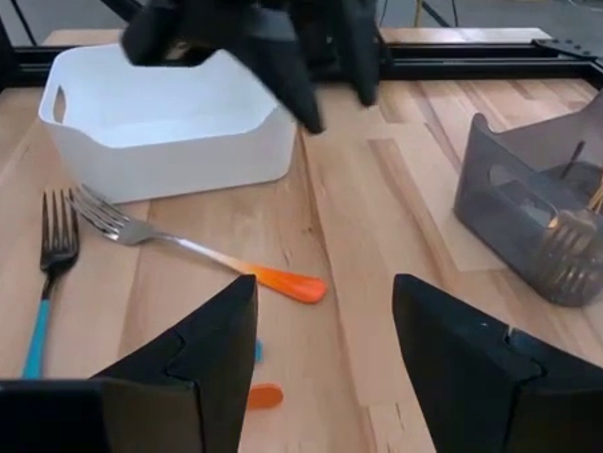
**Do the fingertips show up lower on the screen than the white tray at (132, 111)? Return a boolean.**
True

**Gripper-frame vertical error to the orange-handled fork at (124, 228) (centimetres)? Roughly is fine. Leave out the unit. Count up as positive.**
-7

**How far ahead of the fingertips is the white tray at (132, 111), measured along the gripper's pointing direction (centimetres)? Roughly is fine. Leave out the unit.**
34

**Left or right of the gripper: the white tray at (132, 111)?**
left

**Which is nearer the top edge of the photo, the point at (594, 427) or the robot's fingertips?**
The robot's fingertips

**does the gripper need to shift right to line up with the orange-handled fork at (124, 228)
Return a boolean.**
False

